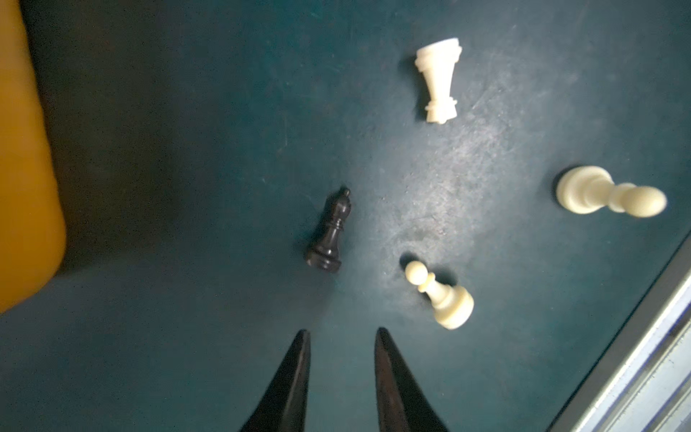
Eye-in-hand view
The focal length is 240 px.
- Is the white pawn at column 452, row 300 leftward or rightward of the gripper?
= right
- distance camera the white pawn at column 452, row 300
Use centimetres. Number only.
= 11.8
